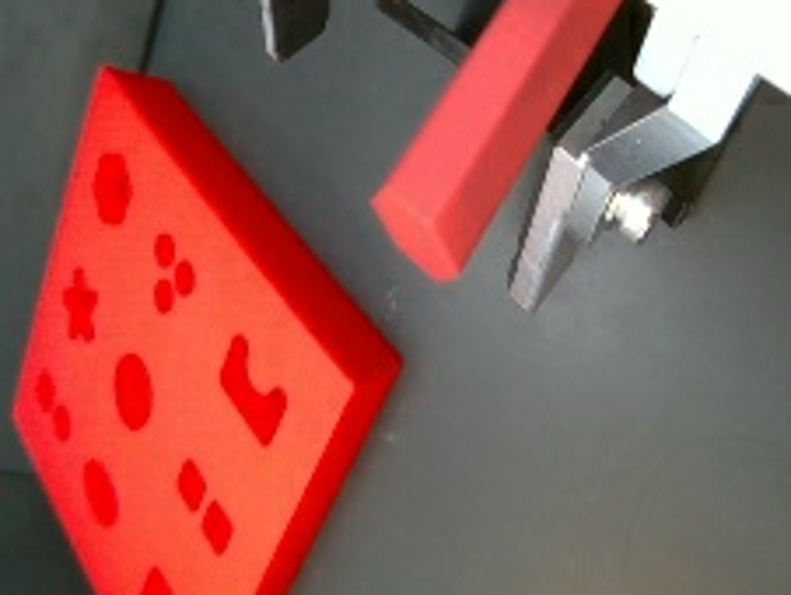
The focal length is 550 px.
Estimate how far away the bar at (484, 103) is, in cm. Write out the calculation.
Actual span ~ 3.0 cm
Edges: (453, 83), (537, 139)
Span in pixels = sqrt((537 - 453)**2 + (139 - 83)**2) = 101 px
Distance = focal length * actual span / span in pixels = 550 * 3.0 / 101 = 16.3 cm
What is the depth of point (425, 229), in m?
0.157
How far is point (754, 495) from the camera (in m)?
0.213
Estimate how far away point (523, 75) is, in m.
0.165
